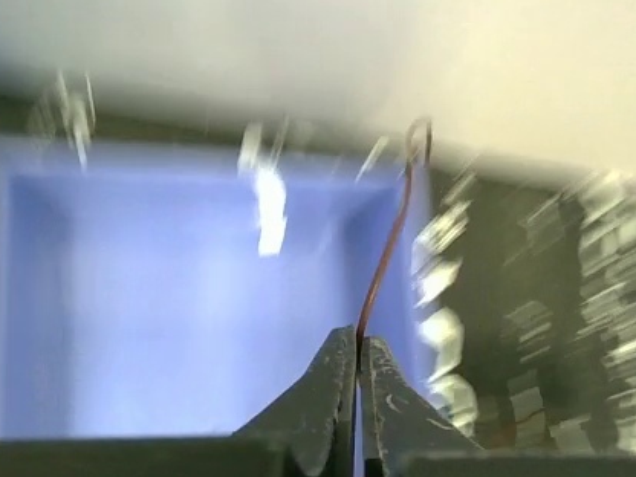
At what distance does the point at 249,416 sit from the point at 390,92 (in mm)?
173

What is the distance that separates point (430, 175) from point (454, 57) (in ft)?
0.30

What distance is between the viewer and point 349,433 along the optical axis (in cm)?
8.5

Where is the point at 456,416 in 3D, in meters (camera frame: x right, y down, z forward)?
(0.075, 0.096, 0.312)

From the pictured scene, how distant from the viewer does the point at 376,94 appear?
0.30m

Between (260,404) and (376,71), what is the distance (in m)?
0.17

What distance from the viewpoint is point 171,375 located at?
0.921 ft

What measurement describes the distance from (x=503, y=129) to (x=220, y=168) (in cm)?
16.4

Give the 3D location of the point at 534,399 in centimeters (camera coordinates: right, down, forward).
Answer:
(12.3, 9.2, 32.5)

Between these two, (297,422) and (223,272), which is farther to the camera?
(223,272)

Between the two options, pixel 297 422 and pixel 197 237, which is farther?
pixel 197 237

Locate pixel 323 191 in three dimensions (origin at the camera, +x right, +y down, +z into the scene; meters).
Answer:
(0.003, -0.022, 0.288)

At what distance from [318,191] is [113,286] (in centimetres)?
10.5

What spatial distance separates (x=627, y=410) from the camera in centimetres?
33.7

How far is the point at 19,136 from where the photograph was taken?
29.7 centimetres

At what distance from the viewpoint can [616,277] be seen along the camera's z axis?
0.36 m

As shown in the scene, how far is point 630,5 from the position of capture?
8.60 inches

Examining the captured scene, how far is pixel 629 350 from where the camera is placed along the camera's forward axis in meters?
0.35

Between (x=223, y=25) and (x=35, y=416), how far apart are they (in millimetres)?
184

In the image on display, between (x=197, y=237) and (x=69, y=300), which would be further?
(x=197, y=237)

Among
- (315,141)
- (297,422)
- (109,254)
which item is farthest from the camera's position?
(315,141)

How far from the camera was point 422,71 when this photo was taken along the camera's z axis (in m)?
0.28

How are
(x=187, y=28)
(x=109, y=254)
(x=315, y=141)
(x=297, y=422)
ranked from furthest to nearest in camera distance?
(x=315, y=141) > (x=109, y=254) > (x=187, y=28) > (x=297, y=422)
